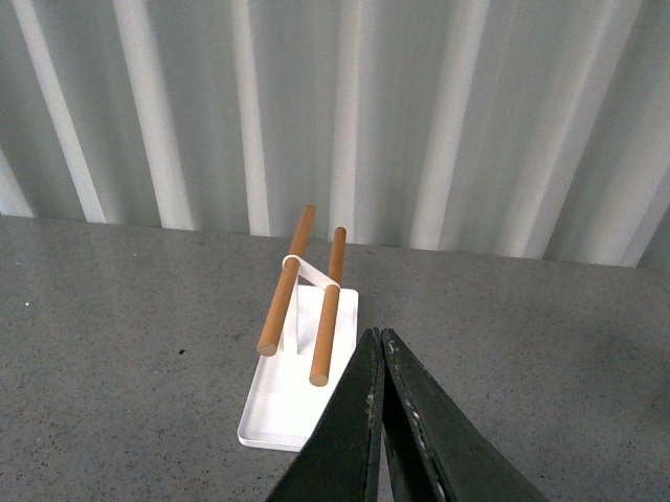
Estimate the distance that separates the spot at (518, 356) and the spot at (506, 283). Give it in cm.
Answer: 16 cm.
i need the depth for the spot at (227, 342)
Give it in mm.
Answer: 495 mm.
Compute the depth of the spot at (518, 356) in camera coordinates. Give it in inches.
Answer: 20 in.
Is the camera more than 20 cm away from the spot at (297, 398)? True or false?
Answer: True.
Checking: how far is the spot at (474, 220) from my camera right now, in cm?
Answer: 70 cm.
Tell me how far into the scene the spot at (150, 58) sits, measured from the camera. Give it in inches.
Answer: 22 in.
